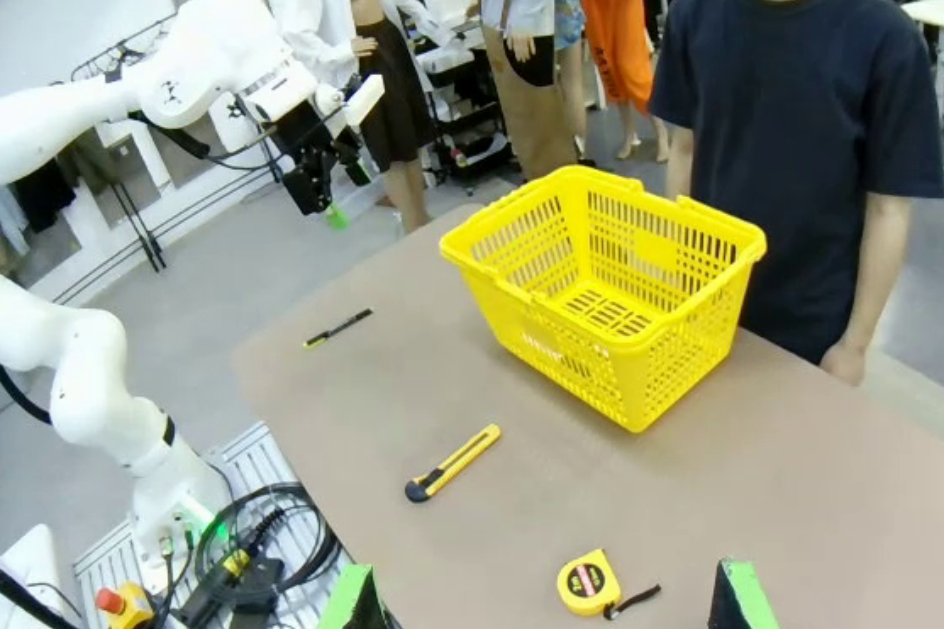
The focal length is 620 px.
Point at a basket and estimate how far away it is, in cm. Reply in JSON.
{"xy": [610, 283], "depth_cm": 93.0}
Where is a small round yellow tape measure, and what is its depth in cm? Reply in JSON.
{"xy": [587, 585], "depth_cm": 60.1}
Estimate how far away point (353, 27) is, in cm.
196.1
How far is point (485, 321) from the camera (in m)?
0.954
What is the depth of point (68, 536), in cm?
198.9
